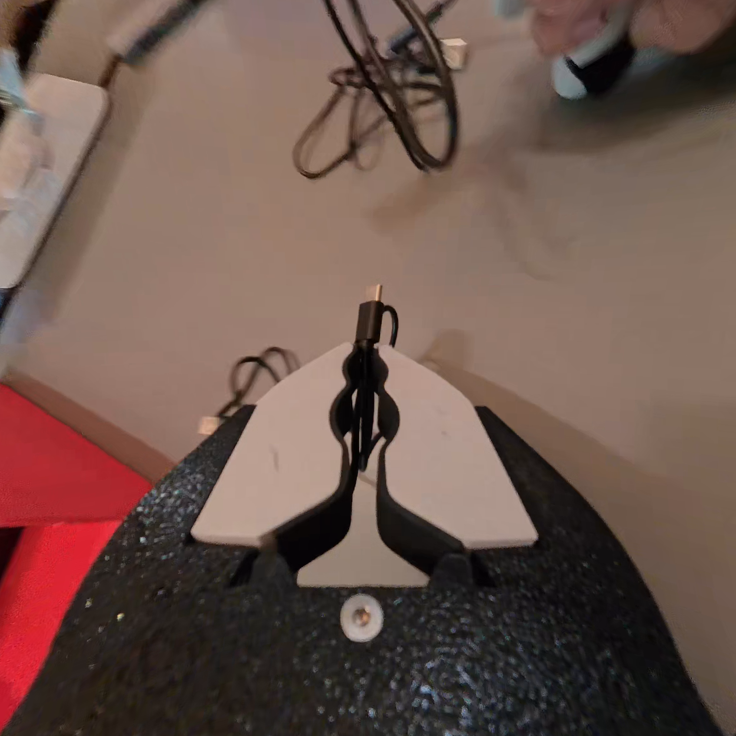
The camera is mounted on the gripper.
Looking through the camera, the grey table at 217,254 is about 10.5 in away.
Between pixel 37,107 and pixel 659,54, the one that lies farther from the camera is pixel 37,107.
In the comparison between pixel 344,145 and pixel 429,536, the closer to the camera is pixel 429,536.
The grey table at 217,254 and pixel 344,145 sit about 4.7 in from each other.
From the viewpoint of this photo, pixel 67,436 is 10.4 in away.
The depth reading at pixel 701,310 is 6.2 in.
